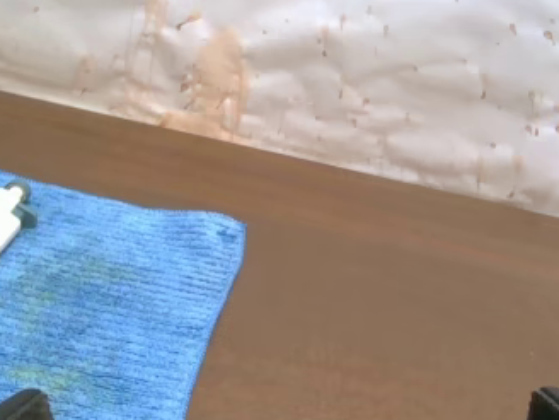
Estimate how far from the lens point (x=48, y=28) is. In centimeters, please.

about 58.6 centimeters

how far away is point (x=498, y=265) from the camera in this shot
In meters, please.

about 0.500 meters

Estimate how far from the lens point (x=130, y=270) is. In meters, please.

about 0.387 meters

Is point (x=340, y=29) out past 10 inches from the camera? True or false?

true

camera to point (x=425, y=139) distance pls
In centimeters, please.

about 60.1 centimeters

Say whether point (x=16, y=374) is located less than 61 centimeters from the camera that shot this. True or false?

true

